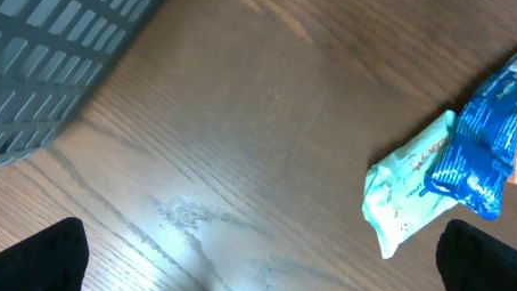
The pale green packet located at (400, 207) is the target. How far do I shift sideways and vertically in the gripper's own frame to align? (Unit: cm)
In the gripper's frame, pointing the fingers straight at the pale green packet located at (400, 207) calls for a shift of 12.4 cm to the right and 14.8 cm down.
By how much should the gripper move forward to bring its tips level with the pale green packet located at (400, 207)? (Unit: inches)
Approx. 7.2 in.
